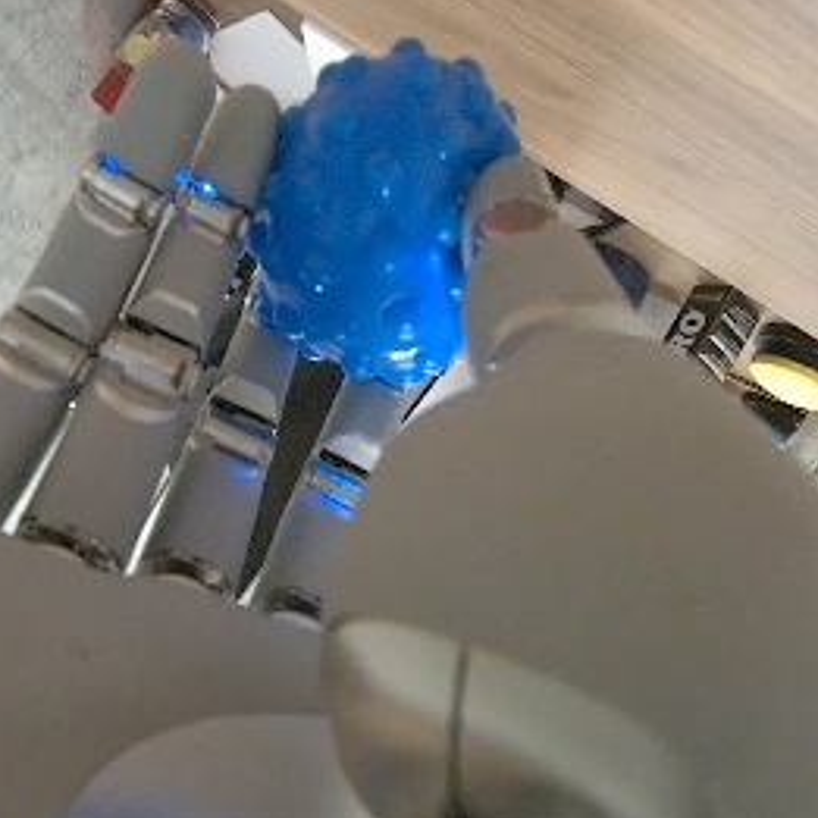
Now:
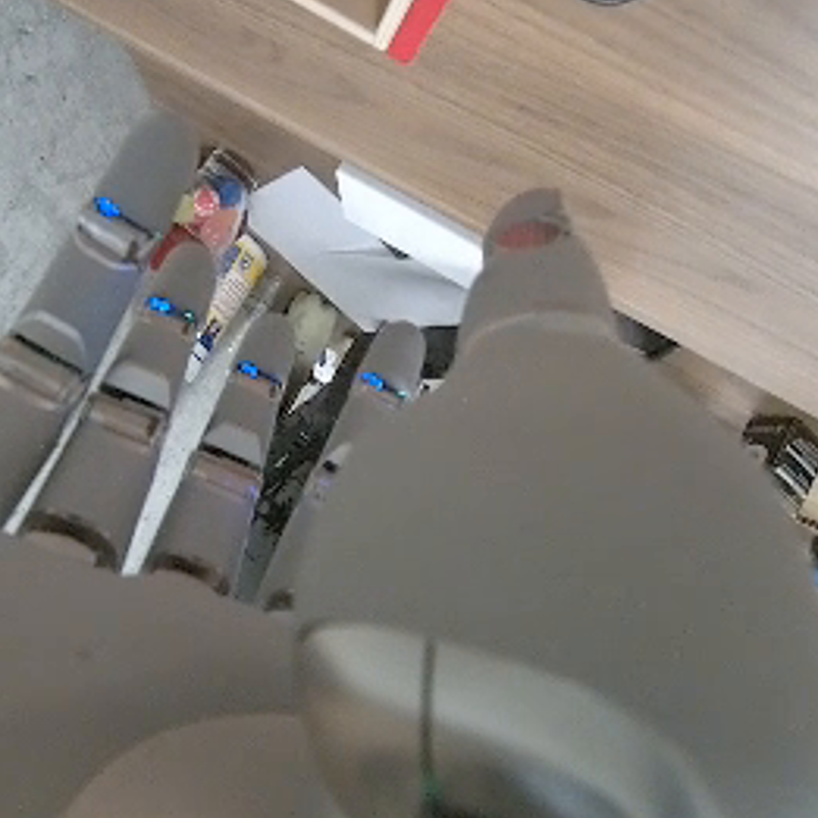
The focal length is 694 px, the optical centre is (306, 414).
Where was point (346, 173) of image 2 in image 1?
[311, 29]
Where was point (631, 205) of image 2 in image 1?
[589, 88]
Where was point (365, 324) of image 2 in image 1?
hidden
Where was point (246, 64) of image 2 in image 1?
out of view
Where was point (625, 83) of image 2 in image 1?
out of view
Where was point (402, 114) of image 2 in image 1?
out of view
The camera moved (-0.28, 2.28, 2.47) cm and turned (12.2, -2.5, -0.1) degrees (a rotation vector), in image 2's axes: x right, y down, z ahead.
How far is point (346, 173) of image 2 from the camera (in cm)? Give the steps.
In image 1: (311, 29)
Lens distortion: small, but non-square pixels can throw off triangulation
Depth by eye: about 55.6 cm
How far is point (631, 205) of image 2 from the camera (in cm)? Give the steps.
In image 1: (589, 88)
Lens distortion: small, but non-square pixels can throw off triangulation
Depth by eye: about 37.3 cm
